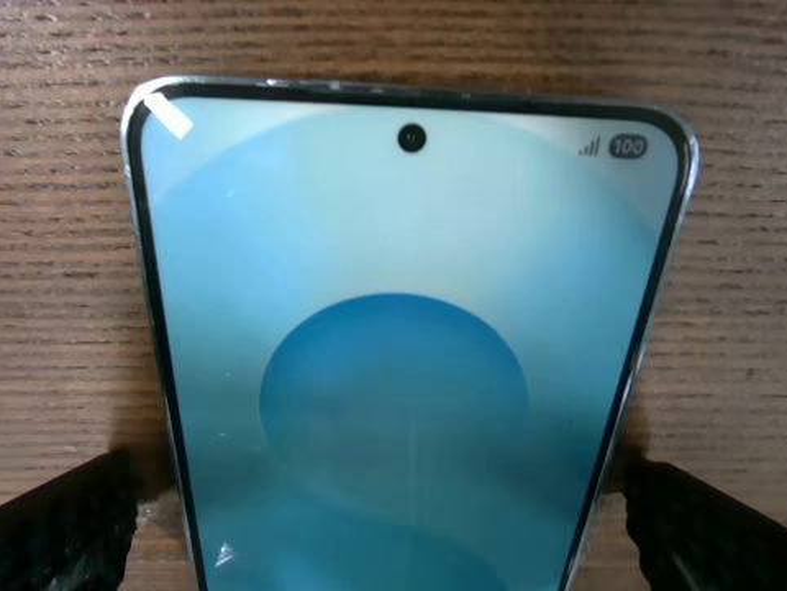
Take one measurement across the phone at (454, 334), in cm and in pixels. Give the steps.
True size ≈ 7.4 cm
Opposite edges: (154, 334), (643, 334)
Apparent size = 643 - 154 = 489 px
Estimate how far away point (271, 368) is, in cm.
8.1
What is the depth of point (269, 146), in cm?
6.8
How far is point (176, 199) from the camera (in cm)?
7.1
